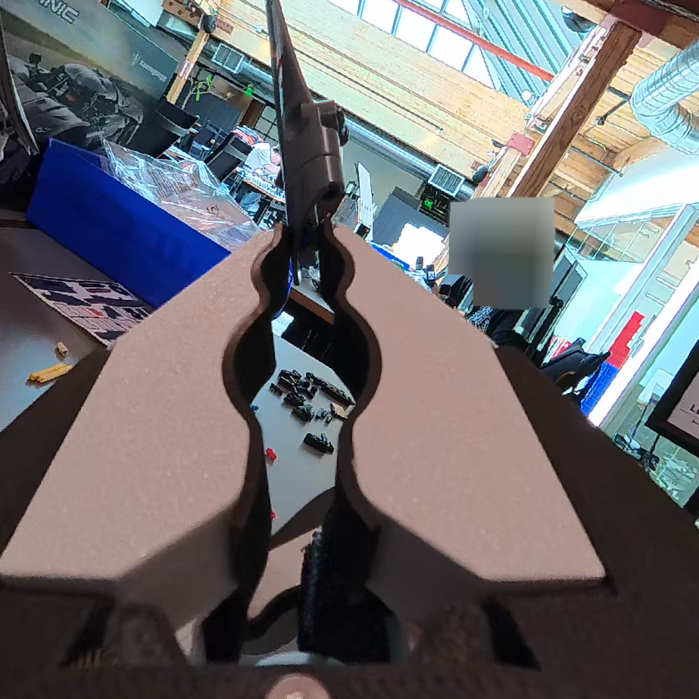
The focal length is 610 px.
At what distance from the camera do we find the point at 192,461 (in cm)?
7.6

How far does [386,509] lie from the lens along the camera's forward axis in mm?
72

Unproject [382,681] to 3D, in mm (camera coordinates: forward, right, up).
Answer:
(55, 2, -27)

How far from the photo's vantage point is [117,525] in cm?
6.9

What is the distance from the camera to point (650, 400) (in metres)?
4.397

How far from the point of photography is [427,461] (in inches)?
3.10

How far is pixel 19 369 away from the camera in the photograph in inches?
15.51

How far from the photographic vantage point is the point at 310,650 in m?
0.188

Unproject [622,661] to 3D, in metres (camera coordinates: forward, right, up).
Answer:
(0.062, 0.025, -0.028)

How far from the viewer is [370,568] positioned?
0.074 metres

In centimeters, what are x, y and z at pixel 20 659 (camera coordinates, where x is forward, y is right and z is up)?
(5.7, -3.1, -2.8)

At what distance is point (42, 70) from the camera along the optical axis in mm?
604
